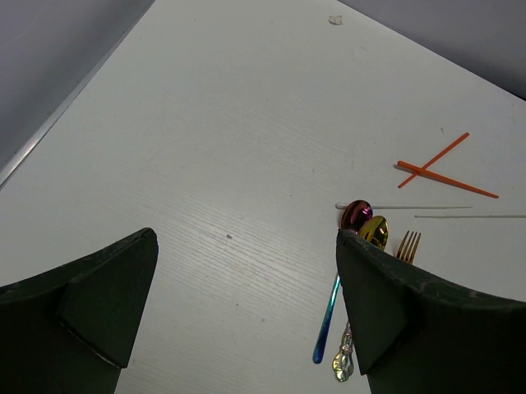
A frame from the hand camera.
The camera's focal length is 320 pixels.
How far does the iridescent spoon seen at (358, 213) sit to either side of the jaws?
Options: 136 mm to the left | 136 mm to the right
136 mm to the right
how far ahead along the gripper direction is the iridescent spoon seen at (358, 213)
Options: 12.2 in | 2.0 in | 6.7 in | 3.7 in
6.7 in
